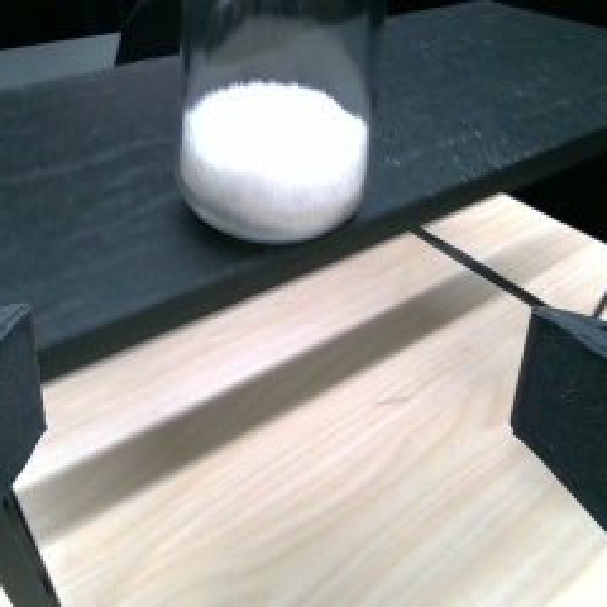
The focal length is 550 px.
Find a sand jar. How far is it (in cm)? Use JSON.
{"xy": [276, 54], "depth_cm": 14.7}
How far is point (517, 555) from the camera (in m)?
0.324
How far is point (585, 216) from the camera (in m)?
0.723
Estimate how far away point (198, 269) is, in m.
0.175
